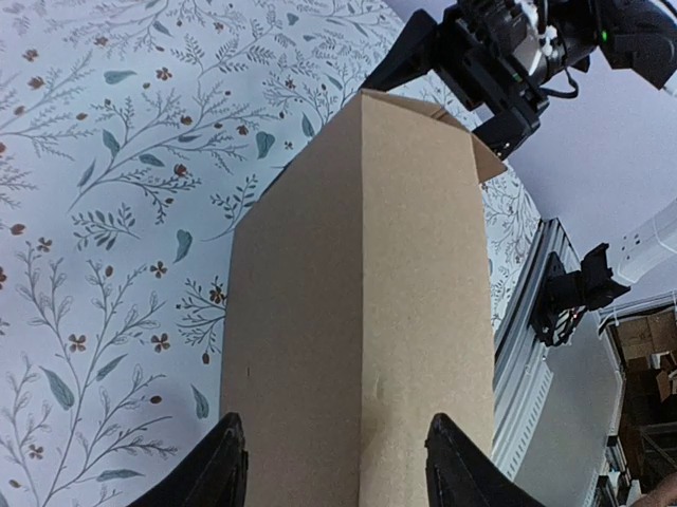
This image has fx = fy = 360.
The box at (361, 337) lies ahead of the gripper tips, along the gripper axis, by 2.8 cm.
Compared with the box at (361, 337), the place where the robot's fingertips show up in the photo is lower.
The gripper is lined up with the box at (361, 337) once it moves 0.8 cm to the right and 1.4 cm up.
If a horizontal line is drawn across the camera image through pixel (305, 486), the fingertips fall above it.
